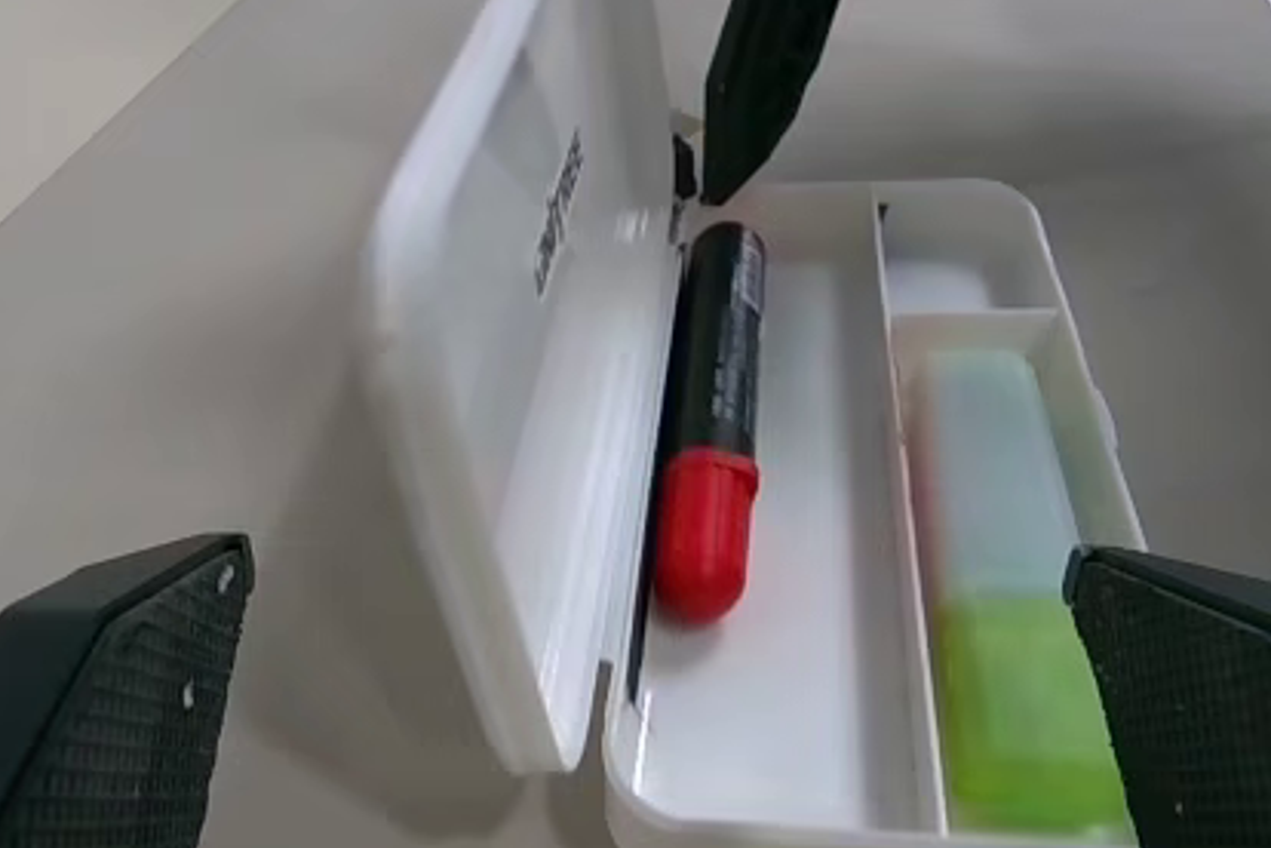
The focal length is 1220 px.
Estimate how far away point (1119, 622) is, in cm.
9.7
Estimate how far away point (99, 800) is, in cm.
7.2
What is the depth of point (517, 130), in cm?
17.0
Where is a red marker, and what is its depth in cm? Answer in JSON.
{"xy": [710, 483], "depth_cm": 21.1}
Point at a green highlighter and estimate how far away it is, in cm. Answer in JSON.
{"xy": [1023, 732], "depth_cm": 17.6}
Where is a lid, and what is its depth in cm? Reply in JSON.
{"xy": [517, 256], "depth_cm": 16.8}
